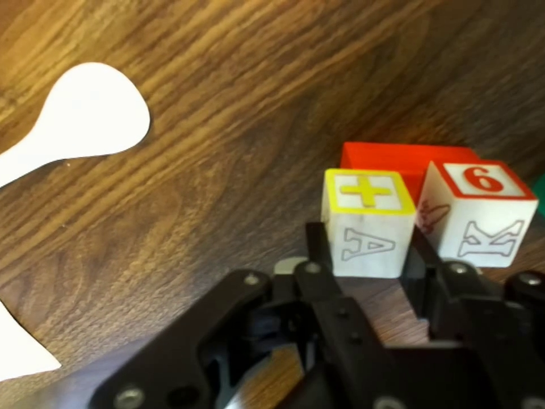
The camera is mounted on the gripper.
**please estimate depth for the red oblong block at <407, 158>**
Roughly 17.8 cm from the viewpoint.

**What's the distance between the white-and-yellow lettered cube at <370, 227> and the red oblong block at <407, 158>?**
Close to 5.1 cm.

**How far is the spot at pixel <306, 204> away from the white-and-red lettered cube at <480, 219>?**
Straight line: 8.8 cm.

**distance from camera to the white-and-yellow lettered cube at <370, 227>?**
I'd estimate 14.4 cm.

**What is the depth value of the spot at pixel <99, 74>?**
Approximately 16.9 cm.

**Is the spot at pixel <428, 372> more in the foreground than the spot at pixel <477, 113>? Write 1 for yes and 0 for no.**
1

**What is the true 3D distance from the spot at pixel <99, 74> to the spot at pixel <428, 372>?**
I get 15.8 cm.

